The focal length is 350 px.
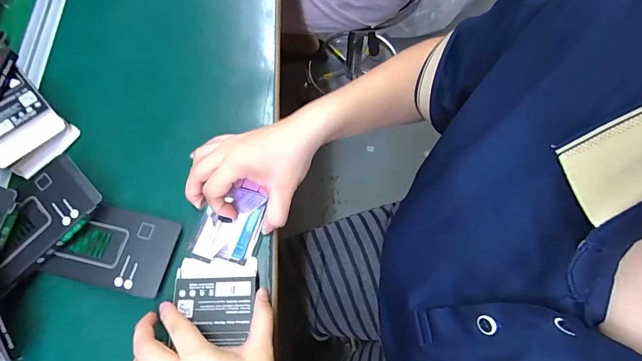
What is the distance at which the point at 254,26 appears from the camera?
46.5cm

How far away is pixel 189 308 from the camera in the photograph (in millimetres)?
318

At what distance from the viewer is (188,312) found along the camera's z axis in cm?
31.5

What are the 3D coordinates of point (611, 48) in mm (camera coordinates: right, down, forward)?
(146, -66, 184)

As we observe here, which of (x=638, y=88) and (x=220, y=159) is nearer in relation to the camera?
(x=638, y=88)

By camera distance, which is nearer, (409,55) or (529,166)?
(529,166)

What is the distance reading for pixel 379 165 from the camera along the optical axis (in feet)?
3.736

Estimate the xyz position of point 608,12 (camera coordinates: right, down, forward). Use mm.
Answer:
(147, -86, 187)

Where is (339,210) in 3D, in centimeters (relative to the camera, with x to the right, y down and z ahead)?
(5.5, 9.6, 109.9)

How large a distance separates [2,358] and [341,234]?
39.6 cm

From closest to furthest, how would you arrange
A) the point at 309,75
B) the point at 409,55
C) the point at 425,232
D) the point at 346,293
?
1. the point at 425,232
2. the point at 409,55
3. the point at 346,293
4. the point at 309,75

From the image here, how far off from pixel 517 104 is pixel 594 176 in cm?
7.4

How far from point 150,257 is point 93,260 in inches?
2.18

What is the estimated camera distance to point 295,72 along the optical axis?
118.4 cm

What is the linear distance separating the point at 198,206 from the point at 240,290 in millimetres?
98

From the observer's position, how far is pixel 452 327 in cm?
24.3

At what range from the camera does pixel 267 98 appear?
422mm

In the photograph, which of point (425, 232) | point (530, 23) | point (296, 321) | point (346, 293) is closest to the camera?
point (530, 23)

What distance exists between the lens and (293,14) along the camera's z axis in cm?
74.1

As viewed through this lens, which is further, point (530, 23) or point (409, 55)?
point (409, 55)

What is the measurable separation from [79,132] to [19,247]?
144mm

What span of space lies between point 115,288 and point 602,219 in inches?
14.49

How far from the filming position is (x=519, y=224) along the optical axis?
217mm
